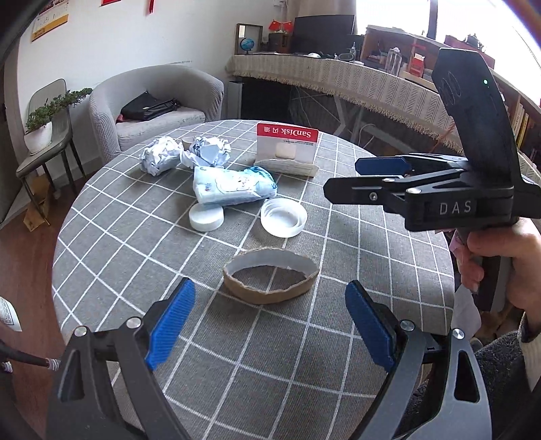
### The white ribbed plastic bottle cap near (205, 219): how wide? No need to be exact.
Around 3 centimeters

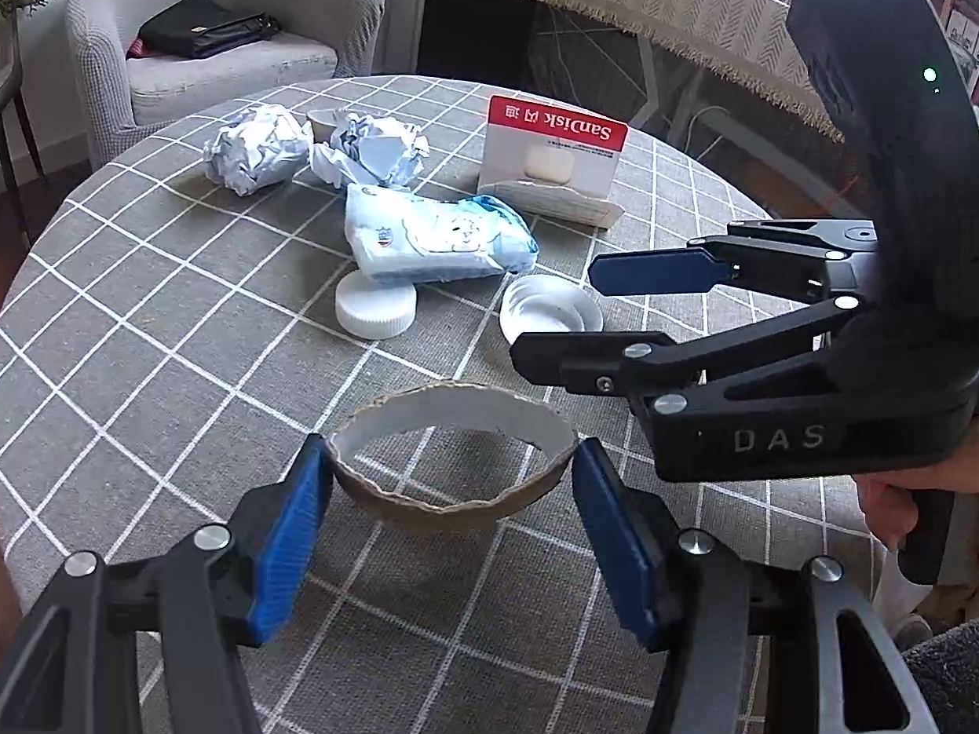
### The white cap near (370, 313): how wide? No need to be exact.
Around 3 centimeters

